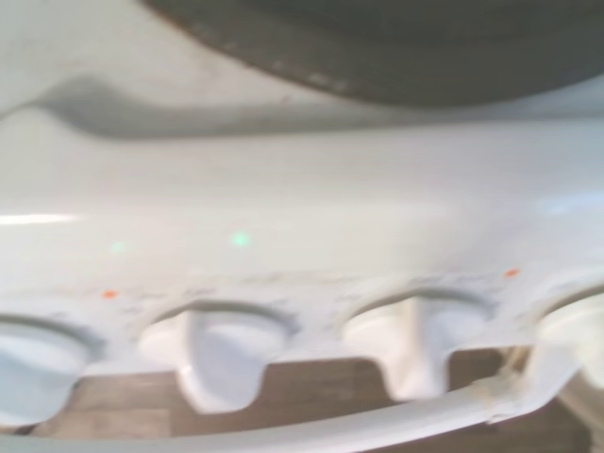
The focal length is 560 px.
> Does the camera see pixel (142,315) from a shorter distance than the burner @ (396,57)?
No
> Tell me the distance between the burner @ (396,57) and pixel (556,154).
48 mm
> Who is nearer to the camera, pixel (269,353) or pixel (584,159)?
Pixel (584,159)
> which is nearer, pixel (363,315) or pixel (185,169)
Pixel (185,169)
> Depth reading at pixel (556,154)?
148 mm
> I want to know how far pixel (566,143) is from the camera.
147 mm
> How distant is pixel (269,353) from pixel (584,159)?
118 mm
